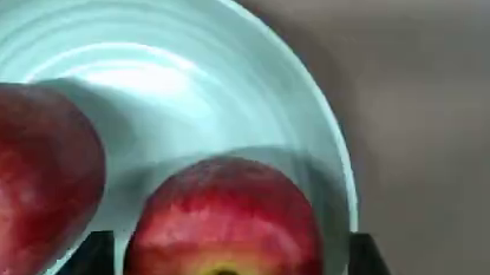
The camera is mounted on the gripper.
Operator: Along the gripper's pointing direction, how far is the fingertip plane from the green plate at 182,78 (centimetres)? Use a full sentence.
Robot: Looking down the gripper's axis, the fingertips are behind the green plate at 182,78 by 4.1 cm.
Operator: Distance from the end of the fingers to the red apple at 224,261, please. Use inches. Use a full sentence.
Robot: Measured from the fingertips, the red apple at 224,261 is 0.7 in away.
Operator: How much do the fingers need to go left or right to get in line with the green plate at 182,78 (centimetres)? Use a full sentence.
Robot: The off-center distance of the green plate at 182,78 from the gripper centerline is 2.3 cm to the left.
